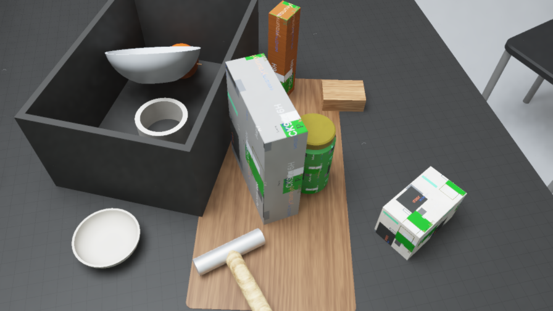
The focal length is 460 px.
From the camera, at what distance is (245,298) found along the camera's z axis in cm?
65.0

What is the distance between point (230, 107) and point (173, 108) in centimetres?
16.3

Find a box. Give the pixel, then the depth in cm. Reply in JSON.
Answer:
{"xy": [418, 212], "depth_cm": 67.9}

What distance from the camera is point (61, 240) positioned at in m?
0.714

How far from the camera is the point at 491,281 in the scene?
693 mm

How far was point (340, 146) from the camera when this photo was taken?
0.849 metres

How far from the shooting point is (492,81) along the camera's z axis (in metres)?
1.651

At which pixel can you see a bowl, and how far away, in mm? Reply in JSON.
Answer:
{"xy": [154, 63], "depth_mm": 751}

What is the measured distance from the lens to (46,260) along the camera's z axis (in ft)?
2.276

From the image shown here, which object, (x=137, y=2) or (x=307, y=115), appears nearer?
(x=307, y=115)

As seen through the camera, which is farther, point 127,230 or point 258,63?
point 127,230

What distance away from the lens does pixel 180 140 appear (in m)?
0.820

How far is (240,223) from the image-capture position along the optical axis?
0.741 m

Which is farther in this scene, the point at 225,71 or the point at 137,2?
the point at 137,2

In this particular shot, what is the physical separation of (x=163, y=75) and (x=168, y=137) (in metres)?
0.106

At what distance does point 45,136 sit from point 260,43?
1.728 ft

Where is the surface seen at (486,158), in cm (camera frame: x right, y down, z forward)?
(38.7, 0.6, 84.1)

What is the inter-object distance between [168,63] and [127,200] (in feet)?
0.782

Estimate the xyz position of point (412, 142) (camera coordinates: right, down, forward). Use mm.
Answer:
(257, -25, 862)
